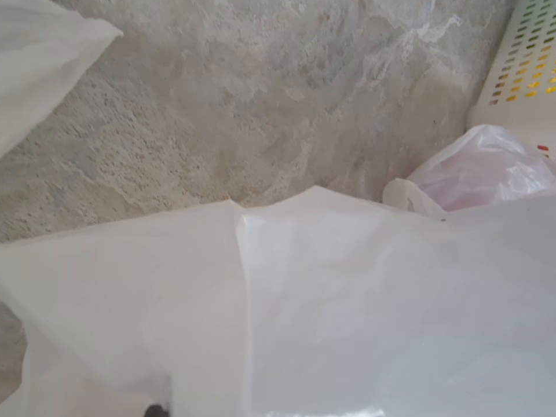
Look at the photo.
Operator: Need depth of the point at <21, 381> from the camera. Report lengths in metres.
Robot: 0.129
Operator: So how far away from us is the point at <26, 180> in this picture, in metres?
Robot: 0.120
Operator: Could you work out the distance between the point at <508, 105> and the point at <526, 22>, in metres?
Robot: 0.101
Operator: What depth does the camera see the point at <485, 11> at, in metres?
Robot: 0.442
